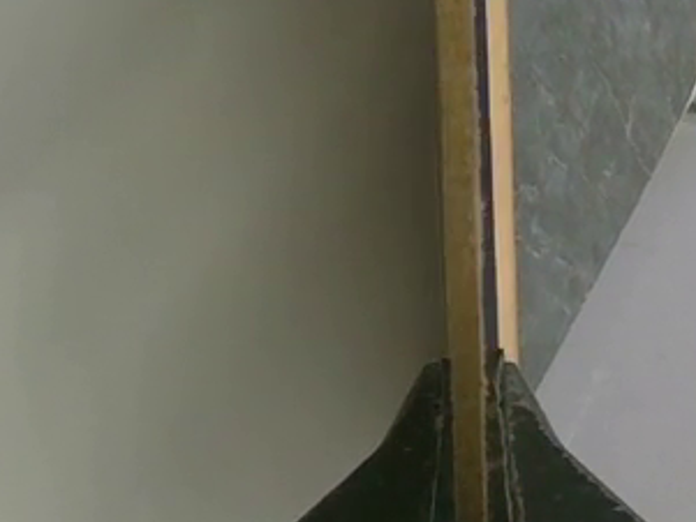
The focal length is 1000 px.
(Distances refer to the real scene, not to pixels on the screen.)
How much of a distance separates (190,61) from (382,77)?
87 millimetres

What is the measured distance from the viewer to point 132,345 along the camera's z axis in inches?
11.58

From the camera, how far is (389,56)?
1.190ft

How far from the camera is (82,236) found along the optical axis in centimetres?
27.6

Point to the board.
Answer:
(454, 58)

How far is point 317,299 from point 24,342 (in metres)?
0.111

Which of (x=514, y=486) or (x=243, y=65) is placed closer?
(x=514, y=486)

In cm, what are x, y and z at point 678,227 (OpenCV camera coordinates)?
(19.6, -2.0, 57.0)

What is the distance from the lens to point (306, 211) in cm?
34.1

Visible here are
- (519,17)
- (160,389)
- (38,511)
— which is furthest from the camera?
(519,17)

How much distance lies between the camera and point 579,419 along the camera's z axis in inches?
19.68

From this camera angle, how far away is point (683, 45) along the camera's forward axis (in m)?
0.564

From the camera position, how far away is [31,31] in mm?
258

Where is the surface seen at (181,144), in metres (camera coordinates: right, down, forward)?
(-0.047, -0.034, 0.298)

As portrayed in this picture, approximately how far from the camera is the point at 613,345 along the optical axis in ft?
1.720

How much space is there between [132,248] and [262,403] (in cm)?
7.6

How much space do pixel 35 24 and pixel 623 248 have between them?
0.397 meters

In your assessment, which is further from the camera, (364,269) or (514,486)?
(364,269)
